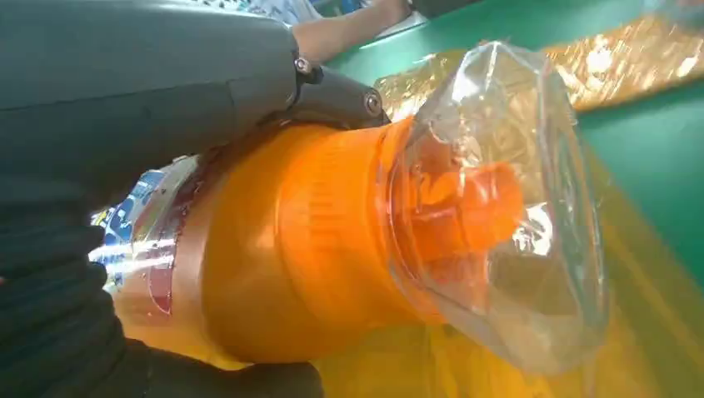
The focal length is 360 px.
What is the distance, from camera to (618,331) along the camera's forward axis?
0.407 feet

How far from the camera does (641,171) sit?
18.0 cm

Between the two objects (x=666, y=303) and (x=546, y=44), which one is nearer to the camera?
(x=666, y=303)

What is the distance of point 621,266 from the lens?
144mm

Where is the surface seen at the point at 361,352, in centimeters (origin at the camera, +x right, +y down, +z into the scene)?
(0.5, 6.9, 15.8)

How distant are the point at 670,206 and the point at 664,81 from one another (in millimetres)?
124

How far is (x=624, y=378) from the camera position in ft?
0.368

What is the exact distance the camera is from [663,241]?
146 mm

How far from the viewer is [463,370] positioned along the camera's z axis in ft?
0.442

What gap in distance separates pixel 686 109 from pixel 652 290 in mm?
140

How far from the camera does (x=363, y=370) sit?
5.94 inches

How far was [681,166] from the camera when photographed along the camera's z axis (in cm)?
17.3

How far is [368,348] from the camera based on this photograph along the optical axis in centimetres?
15.9

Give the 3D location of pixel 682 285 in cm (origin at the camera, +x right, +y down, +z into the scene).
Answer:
(12.3, 3.2, 12.9)

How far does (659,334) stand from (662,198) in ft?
0.245

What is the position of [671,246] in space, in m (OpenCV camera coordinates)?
(0.132, 0.019, 0.143)

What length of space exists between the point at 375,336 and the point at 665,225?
0.136 metres

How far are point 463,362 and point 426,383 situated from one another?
0.017 metres

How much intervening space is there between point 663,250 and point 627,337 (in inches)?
1.85
